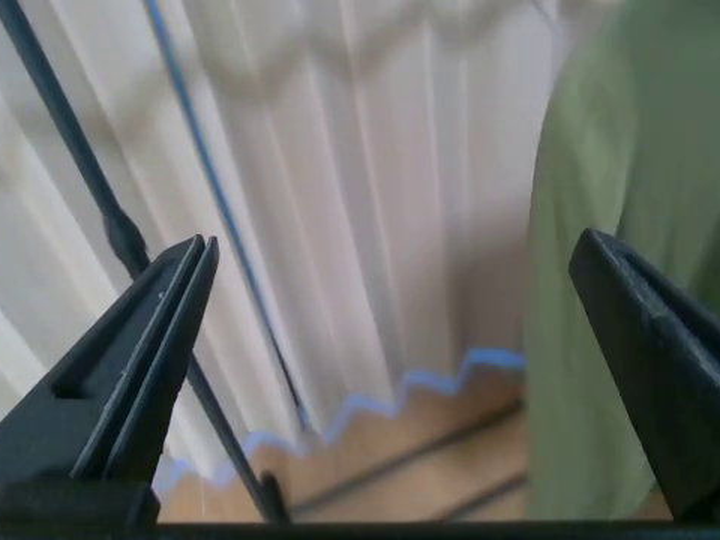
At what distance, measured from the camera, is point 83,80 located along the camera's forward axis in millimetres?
625

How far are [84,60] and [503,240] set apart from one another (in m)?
0.786

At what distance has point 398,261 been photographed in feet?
3.193

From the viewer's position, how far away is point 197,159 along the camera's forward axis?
694mm

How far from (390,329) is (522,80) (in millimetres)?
562

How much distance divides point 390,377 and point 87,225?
71.0cm

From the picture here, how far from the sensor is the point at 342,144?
2.535ft

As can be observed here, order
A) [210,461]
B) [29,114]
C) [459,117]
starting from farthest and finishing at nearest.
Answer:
[210,461] > [459,117] > [29,114]

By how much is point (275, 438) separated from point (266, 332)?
0.340 meters

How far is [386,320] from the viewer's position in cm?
106.0

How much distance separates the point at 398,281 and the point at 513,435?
0.509 meters

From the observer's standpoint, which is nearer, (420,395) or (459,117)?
(459,117)

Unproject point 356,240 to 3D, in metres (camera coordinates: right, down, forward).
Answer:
(-0.008, -0.053, 0.879)

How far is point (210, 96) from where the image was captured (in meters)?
0.662

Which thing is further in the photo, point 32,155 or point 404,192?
point 404,192

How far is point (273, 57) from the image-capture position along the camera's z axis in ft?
2.194

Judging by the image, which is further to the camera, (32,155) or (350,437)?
(350,437)

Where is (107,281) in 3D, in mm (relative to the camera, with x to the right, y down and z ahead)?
(-398, 17, 760)

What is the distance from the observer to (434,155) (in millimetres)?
848

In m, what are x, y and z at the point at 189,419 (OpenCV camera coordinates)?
(-0.357, 0.312, 1.013)

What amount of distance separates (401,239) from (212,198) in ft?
1.209

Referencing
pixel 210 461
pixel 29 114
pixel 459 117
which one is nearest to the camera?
pixel 29 114

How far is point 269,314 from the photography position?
0.889 metres
